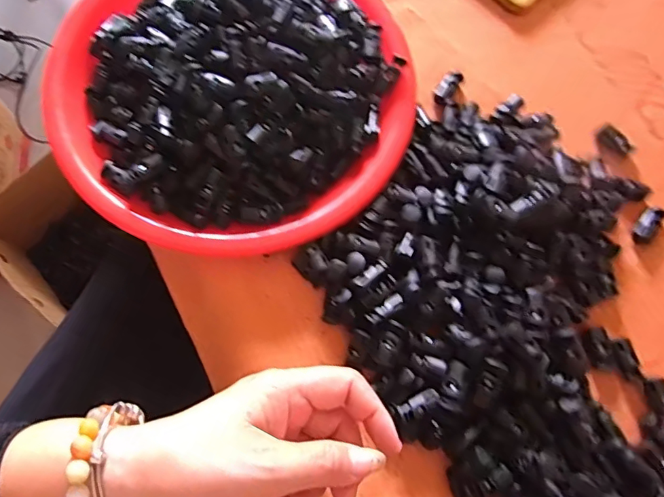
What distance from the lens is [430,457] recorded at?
31.4 cm

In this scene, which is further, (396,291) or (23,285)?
(23,285)

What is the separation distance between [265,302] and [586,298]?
20.7 cm

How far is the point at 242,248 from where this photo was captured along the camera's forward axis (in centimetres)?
31.5

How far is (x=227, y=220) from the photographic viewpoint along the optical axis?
0.315 meters

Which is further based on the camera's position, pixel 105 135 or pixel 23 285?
pixel 23 285

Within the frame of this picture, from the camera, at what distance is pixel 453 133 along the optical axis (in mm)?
376

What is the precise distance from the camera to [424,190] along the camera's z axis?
0.341 metres

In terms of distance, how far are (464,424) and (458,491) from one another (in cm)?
3.8

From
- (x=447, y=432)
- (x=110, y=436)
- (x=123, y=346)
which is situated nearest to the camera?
(x=110, y=436)

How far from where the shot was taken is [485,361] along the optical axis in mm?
303

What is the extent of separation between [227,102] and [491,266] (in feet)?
0.647

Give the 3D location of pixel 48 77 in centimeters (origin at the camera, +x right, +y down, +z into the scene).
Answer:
(-20.5, -12.4, 32.3)

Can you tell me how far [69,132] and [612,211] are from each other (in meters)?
0.375

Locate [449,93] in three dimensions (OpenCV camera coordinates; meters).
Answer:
(0.083, -0.116, 0.388)

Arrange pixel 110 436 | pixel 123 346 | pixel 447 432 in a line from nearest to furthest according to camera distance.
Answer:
pixel 110 436
pixel 447 432
pixel 123 346

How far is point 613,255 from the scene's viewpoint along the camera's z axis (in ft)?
1.220

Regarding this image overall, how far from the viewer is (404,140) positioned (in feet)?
1.153

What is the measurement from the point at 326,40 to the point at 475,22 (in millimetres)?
151

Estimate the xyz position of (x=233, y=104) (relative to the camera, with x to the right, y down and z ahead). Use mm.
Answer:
(-65, -93, 309)

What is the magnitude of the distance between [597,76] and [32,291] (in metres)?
0.718

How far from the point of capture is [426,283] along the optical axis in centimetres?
31.9

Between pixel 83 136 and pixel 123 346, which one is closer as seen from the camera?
pixel 83 136
